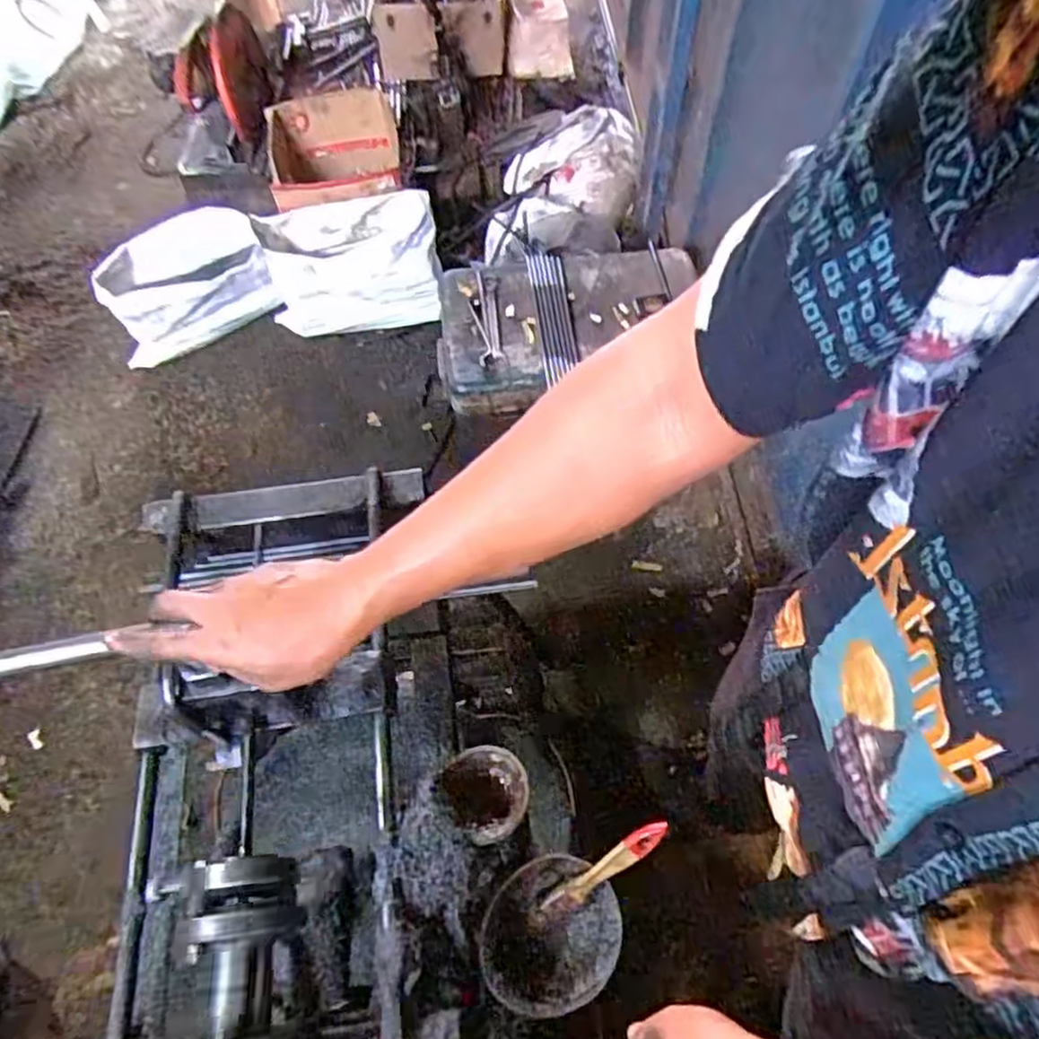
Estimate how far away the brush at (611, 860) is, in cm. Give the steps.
Opposite edges: (542, 910), (666, 821)
Actual size across the line of sight ≈ 13.4 cm
Apparent size = sqrt((666 - 542)^2 + (910 - 821)^2) = 153 px
Focal length ≈ 710 px
Distance = focal length * actual size / apparent size = 710 * 13.4 / 153 = 62.2 cm
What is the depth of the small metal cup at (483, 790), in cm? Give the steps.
Opposite edges: (483, 744), (483, 847)
Actual size across the line of sight ≈ 9.3 cm
Apparent size = 847 - 744 = 103 px
Distance = focal length * actual size / apparent size = 710 * 9.3 / 103 = 64.1 cm
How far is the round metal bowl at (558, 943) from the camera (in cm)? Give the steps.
Opposite edges: (550, 853), (549, 1020)
Actual size across the line of sight ≈ 14.9 cm
Apparent size = sqrt((550 - 549)^2 + (1020 - 853)^2) = 167 px
Distance = focal length * actual size / apparent size = 710 * 14.9 / 167 = 63.3 cm
